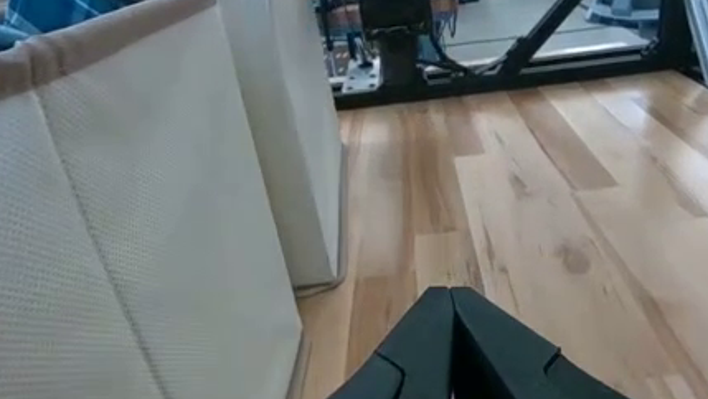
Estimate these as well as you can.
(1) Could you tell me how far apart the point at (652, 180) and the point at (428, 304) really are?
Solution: Somewhere around 42.4 cm.
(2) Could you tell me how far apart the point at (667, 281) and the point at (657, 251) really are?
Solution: Somewhere around 3.3 cm.
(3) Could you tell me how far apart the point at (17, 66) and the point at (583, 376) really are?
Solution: Somewhere around 12.5 cm.
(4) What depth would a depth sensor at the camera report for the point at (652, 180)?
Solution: It's about 43.7 cm away.
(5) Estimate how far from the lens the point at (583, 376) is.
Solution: Approximately 6.5 cm.
